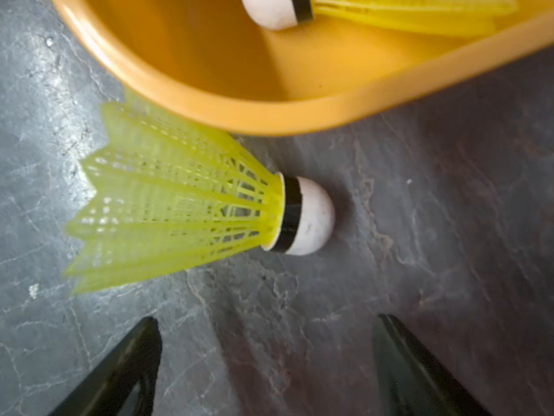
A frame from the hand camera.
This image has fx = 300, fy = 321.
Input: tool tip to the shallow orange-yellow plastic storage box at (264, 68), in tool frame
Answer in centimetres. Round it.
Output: left 0, up 7, forward 6
